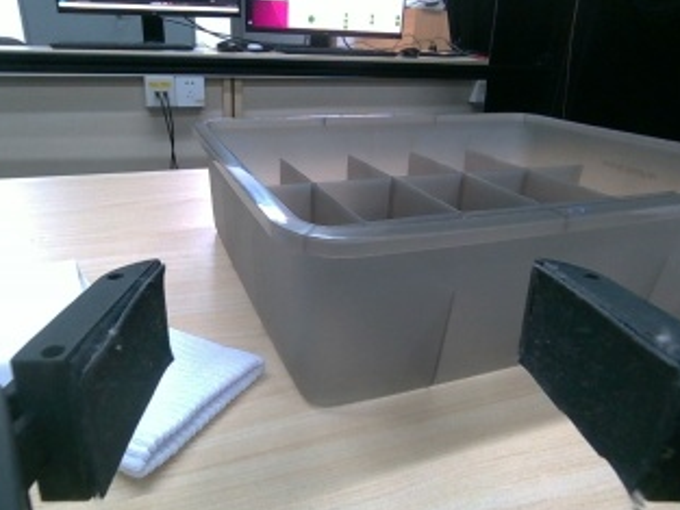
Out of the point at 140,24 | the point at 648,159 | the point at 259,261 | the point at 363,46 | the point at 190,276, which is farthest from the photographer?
the point at 363,46

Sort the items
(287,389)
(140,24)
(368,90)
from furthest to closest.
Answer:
(140,24), (368,90), (287,389)

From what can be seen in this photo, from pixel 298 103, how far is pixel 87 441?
1.432 metres

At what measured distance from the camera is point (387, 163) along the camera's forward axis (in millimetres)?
405

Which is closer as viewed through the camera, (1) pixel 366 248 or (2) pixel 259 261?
(1) pixel 366 248

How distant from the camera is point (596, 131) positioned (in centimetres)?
39.2

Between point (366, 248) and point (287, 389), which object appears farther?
point (287, 389)

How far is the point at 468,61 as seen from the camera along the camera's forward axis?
4.485 ft

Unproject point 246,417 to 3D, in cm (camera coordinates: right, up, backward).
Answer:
(-3.7, -6.4, -18.2)

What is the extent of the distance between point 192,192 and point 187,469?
33.4 cm

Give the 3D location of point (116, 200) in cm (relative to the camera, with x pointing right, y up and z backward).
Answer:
(-20.7, 5.0, -41.8)

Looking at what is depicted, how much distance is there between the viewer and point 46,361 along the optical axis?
0.059 meters

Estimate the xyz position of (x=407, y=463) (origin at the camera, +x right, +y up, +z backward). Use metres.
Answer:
(0.024, -0.074, -0.170)

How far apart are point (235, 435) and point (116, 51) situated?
4.349ft

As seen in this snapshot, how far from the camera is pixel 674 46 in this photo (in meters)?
1.076

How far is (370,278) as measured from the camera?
0.164 m

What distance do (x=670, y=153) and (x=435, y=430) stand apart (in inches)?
10.83

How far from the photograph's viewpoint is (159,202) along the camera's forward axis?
0.418 m

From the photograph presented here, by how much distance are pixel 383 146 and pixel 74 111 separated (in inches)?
47.22

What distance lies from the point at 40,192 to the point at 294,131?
0.267m

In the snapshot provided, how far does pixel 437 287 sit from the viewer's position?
17.8 centimetres

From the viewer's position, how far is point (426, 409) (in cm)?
19.7

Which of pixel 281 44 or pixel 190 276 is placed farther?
pixel 281 44
